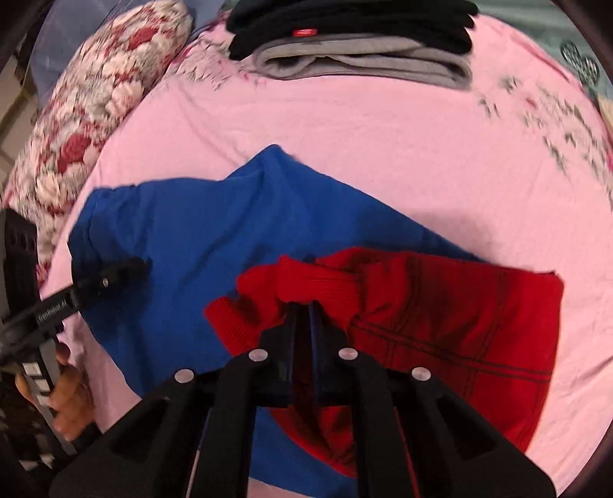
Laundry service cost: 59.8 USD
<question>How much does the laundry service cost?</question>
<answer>The laundry service costs 59.8 USD.</answer>
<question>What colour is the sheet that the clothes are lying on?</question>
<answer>The sheet is pink with a floral pattern.</answer>
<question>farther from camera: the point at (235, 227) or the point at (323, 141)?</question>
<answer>the point at (323, 141)</answer>
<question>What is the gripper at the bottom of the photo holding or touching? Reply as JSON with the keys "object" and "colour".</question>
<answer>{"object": "cloth", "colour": "red"}</answer>
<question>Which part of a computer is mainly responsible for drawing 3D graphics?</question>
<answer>The graphics processor (GPU)</answer>
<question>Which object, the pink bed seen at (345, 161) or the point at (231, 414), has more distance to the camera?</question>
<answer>the pink bed seen at (345, 161)</answer>
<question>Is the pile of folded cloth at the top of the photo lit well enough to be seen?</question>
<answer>Yes, well enough</answer>
